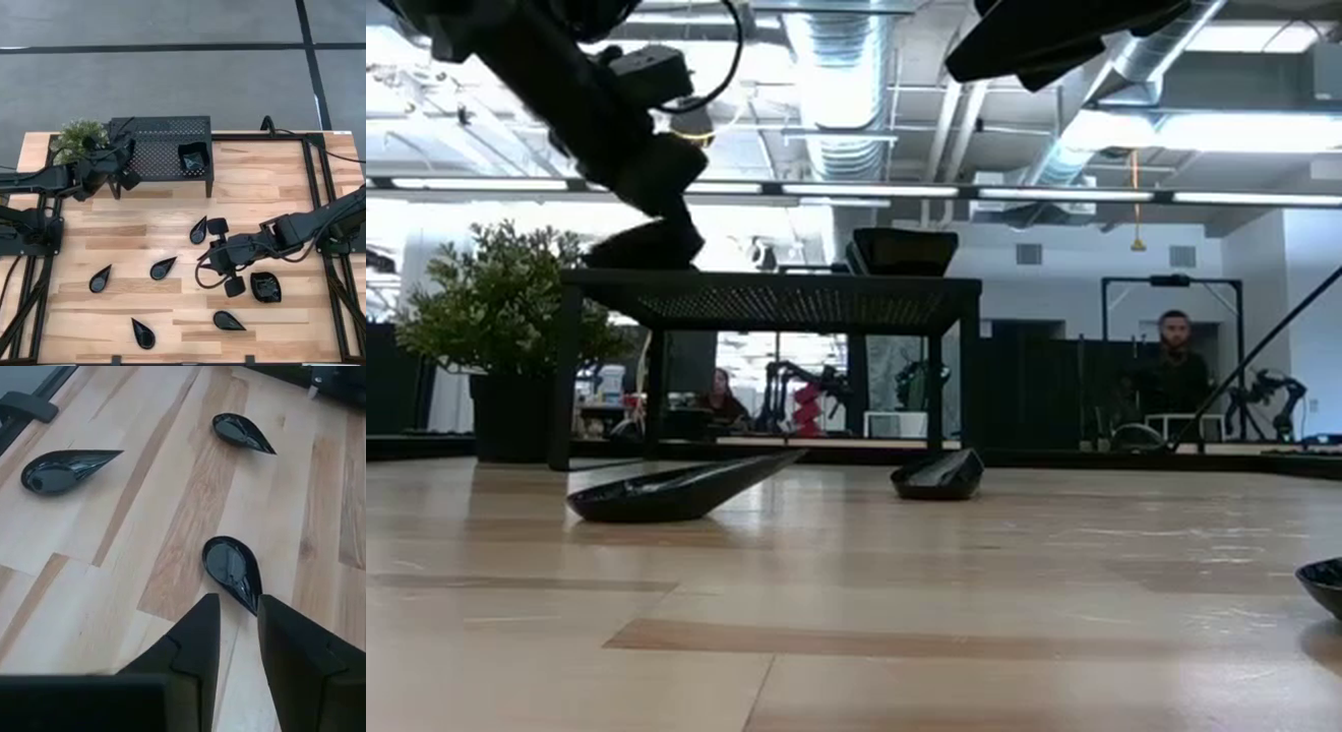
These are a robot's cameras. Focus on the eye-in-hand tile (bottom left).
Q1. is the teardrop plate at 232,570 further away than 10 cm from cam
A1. yep

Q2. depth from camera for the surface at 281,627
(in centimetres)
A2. 7.9 cm

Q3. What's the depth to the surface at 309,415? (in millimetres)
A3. 451 mm

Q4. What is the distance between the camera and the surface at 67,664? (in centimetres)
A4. 25.6 cm

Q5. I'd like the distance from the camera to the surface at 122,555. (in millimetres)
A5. 308 mm

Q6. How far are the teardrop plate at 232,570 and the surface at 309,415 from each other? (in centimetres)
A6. 28.7 cm

